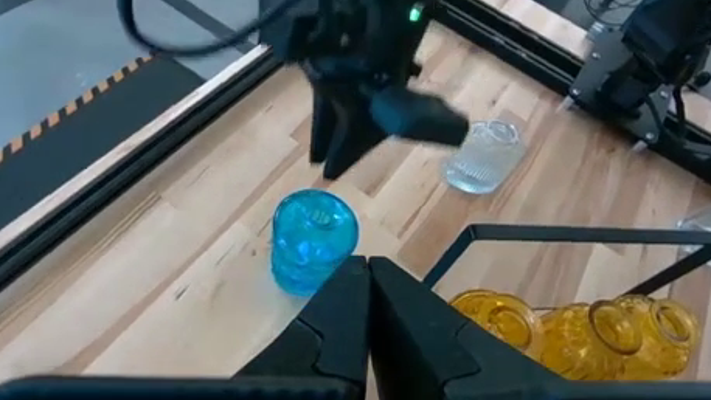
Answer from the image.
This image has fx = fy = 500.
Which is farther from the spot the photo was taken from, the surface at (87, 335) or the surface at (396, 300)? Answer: surface at (87, 335)
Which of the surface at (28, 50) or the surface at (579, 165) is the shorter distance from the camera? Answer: surface at (579, 165)
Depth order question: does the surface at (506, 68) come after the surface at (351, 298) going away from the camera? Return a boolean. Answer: True
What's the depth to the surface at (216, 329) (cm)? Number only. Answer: 41.2
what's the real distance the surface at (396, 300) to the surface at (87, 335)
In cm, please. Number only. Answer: 38.1
